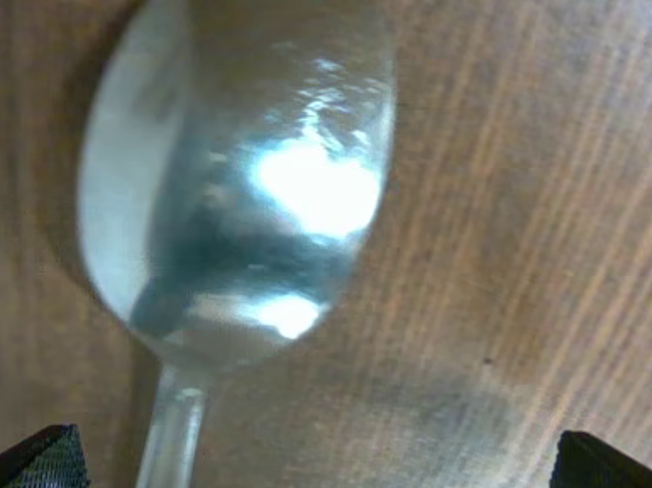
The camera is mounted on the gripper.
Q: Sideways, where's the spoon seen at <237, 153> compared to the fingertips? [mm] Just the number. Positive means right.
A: -10
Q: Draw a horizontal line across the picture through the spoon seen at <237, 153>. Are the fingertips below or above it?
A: below
